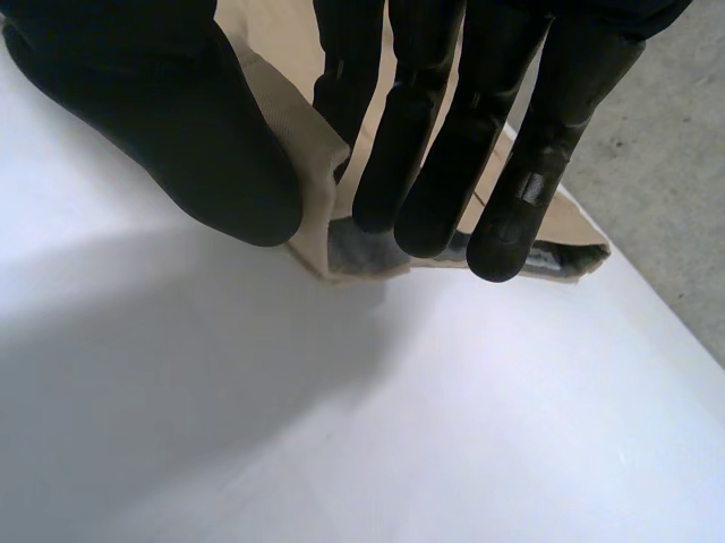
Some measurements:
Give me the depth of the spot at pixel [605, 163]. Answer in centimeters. About 53.7cm
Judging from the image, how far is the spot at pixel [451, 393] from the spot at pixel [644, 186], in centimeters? About 46.3cm
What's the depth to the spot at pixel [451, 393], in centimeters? About 19.6cm
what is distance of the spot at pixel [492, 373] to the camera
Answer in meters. About 0.223m
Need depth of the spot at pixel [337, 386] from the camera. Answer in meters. About 0.163m
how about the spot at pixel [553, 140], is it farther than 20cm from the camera No
